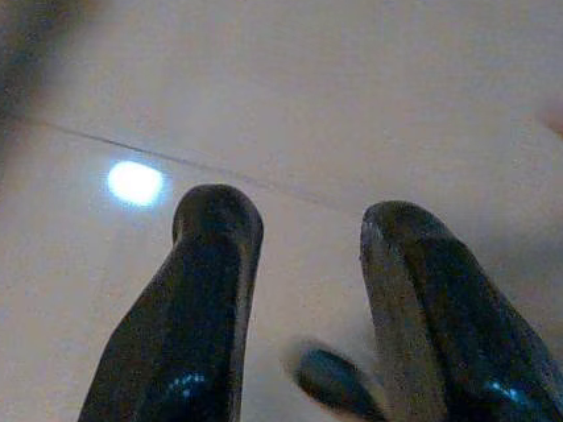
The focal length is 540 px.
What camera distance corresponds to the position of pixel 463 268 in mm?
76

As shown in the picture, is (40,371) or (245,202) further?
(40,371)

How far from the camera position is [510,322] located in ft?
0.224

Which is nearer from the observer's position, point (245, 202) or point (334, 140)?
point (245, 202)

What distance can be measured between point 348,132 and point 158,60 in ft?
1.074

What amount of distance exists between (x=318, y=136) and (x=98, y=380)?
2.653ft

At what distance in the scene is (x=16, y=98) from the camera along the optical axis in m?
0.793

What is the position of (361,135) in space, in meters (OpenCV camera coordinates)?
(0.129, -0.123, 0.878)

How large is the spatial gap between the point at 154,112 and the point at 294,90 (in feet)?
0.754

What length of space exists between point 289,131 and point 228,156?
0.353ft

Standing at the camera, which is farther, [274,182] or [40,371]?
[274,182]

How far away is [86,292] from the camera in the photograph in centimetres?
70.8

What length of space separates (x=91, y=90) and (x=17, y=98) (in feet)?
0.358

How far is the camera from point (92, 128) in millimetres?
800

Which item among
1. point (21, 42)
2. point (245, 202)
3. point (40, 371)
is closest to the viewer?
point (245, 202)

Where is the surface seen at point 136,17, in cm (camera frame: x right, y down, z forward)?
(-23.9, -31.8, 86.3)

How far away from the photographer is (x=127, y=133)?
0.805 m

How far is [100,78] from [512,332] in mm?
845

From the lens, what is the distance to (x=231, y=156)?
32.26 inches

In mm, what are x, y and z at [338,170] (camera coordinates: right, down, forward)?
(87, -63, 847)

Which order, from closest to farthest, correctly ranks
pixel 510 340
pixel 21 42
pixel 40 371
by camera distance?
1. pixel 510 340
2. pixel 40 371
3. pixel 21 42

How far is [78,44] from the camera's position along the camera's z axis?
32.63 inches

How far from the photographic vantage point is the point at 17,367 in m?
0.644
